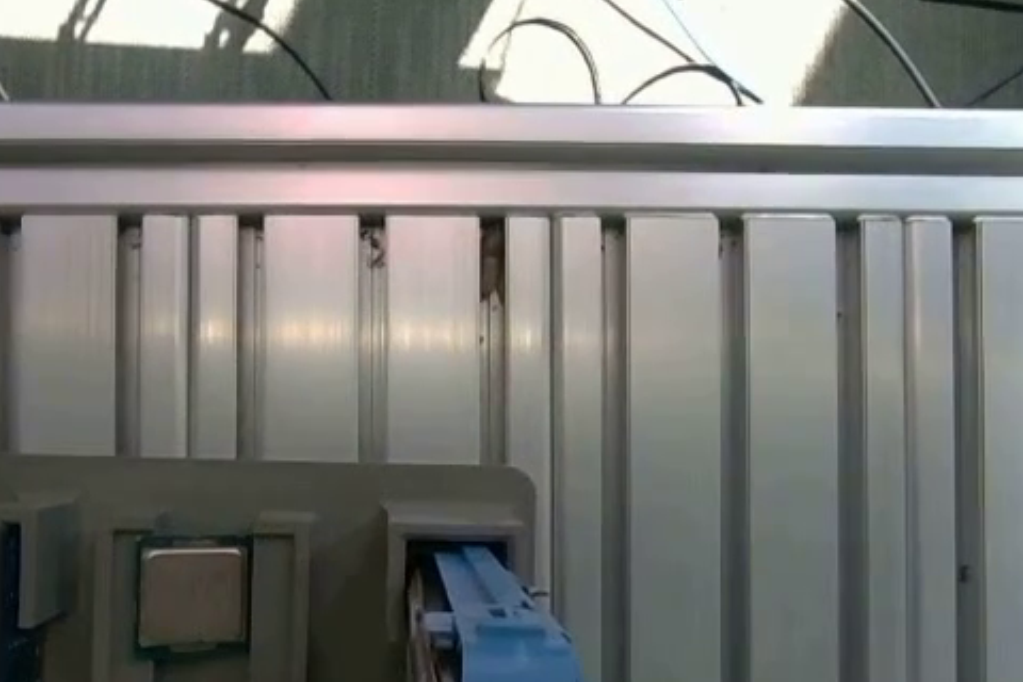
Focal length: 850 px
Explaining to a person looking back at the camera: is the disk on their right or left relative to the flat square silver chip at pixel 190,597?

left

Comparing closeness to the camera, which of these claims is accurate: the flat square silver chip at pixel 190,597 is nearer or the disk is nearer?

the disk is nearer

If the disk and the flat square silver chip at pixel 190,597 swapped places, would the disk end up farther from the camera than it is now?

yes

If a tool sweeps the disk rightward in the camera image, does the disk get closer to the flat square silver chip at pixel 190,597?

no

